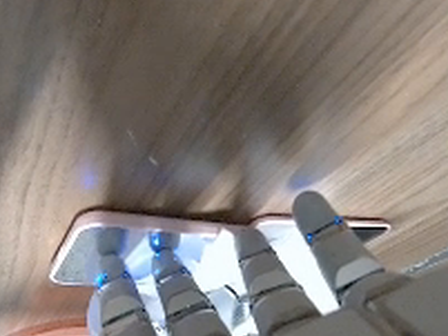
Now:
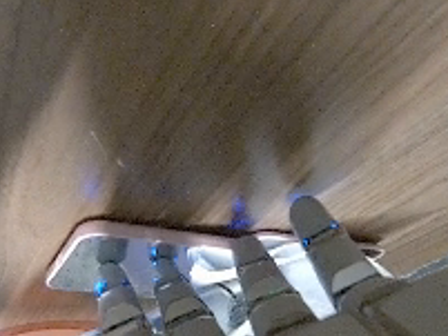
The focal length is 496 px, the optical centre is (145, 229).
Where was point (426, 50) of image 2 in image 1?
[445, 43]
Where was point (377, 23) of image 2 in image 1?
[400, 20]
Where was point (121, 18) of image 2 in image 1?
[164, 23]
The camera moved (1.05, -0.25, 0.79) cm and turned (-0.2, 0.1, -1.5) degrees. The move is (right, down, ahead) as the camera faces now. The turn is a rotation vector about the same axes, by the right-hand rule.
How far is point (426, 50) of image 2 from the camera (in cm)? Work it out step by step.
Match in image 1: (445, 43)
Lens distortion: small, but non-square pixels can throw off triangulation
Estimated depth ≈ 12.8 cm
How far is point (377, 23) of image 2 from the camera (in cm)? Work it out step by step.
Match in image 1: (400, 20)
Lens distortion: small, but non-square pixels can throw off triangulation
Estimated depth ≈ 11.7 cm
